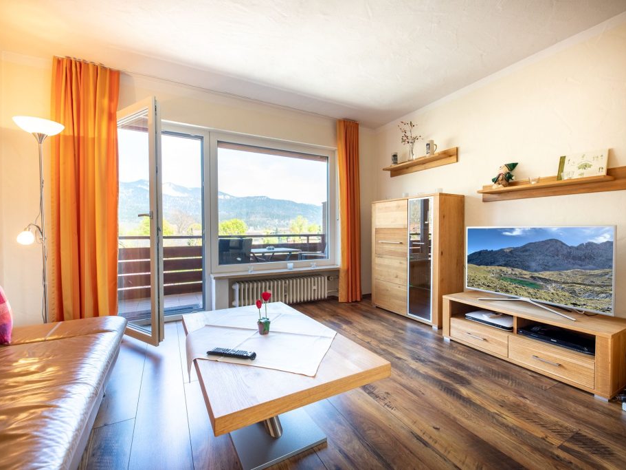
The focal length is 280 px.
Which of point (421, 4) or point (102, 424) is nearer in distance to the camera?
point (102, 424)

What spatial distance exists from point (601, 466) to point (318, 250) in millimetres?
3220

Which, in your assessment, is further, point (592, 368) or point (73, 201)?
point (73, 201)

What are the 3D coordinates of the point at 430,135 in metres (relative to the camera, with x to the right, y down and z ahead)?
(1.43, -1.21, 3.47)

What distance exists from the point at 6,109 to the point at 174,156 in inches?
51.4

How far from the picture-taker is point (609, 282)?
1.82m

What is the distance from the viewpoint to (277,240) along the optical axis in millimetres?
3756

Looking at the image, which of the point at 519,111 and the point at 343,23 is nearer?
the point at 343,23

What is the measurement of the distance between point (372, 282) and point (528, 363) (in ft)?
6.30

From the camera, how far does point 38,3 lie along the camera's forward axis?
6.30ft

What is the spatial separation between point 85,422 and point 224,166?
2809 mm

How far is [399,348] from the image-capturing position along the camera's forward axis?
2442mm

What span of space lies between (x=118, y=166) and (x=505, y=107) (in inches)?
146

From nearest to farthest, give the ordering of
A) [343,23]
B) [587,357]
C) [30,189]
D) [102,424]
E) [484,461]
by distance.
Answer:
[484,461], [102,424], [587,357], [343,23], [30,189]

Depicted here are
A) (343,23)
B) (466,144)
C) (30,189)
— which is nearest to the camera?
(343,23)

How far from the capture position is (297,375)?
1151mm

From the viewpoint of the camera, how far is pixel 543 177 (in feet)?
7.97

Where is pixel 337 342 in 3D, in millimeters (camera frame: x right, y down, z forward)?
(125, 555, 1472)

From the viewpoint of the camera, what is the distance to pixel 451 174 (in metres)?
3.23

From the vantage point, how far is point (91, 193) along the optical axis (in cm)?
257

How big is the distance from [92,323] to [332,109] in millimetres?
3298

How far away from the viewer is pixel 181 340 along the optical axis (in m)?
2.63

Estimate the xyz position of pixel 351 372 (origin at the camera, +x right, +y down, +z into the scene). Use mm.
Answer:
(158, 563, 1164)
